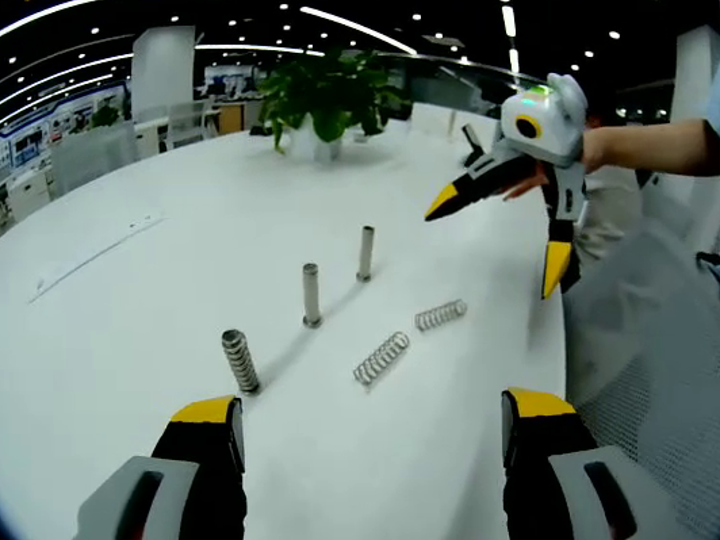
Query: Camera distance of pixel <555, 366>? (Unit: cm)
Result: ~21.3cm
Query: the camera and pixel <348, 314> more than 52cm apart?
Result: no
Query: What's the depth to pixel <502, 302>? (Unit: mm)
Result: ~287mm
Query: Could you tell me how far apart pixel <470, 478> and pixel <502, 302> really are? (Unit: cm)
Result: ~19.8cm
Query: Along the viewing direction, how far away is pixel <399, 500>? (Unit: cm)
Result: ~13.0cm
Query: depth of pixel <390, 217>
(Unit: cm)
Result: ~43.6cm
